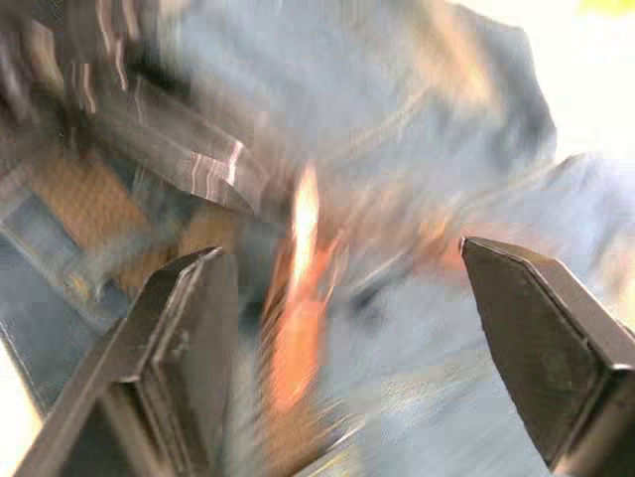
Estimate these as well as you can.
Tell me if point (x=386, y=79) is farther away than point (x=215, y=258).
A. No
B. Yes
B
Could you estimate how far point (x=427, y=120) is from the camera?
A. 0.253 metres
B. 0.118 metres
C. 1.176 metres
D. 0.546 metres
A
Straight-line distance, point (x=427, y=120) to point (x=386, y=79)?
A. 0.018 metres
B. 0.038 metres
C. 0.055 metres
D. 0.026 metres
B
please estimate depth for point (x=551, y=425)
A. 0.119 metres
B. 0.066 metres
B
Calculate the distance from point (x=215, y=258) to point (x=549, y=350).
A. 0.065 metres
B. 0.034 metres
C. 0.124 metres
A
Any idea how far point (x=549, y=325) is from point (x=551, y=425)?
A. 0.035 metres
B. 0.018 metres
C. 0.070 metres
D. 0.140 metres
B
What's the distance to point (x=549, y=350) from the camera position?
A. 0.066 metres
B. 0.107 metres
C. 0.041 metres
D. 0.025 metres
A
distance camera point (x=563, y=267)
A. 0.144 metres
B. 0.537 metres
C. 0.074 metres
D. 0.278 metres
C
